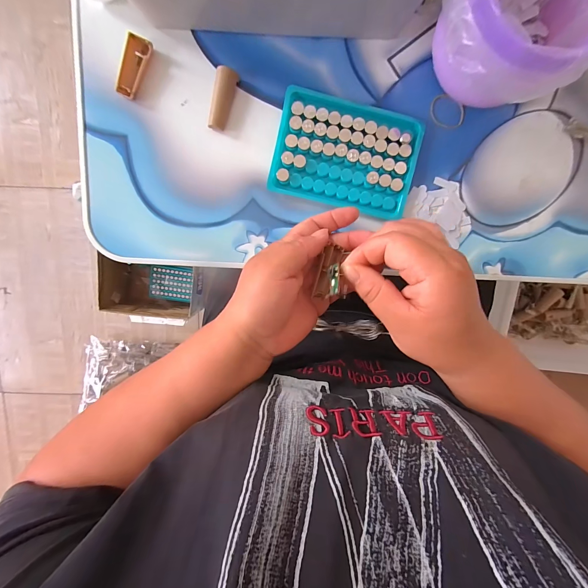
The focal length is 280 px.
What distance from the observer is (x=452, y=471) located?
0.521 ft

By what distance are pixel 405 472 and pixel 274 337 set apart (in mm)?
117

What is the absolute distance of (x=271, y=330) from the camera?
20.7cm

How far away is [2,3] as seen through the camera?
721 mm

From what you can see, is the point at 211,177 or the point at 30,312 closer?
the point at 211,177

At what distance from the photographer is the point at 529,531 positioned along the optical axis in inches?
5.40

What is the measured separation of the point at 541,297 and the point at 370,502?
554 mm

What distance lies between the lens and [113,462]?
20.5cm

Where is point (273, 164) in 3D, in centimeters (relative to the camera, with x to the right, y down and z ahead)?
(-1.9, -12.1, 26.2)

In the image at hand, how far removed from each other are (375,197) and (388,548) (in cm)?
25.9

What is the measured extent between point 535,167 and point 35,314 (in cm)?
114.3

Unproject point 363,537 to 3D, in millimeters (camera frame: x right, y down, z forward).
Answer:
(35, 124, 143)

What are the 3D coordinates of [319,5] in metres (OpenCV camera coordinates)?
(0.022, -0.249, 0.242)

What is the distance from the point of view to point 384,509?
148 mm

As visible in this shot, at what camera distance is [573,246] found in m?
0.286

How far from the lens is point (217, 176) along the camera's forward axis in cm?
26.8

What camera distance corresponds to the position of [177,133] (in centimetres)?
26.5

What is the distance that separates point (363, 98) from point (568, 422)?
1.029ft

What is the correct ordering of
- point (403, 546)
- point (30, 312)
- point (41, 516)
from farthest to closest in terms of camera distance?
point (30, 312), point (41, 516), point (403, 546)

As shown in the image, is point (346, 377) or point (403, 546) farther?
point (346, 377)

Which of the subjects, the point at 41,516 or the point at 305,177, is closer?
the point at 41,516

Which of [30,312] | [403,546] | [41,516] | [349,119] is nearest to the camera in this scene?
[403,546]

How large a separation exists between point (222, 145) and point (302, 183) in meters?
0.083
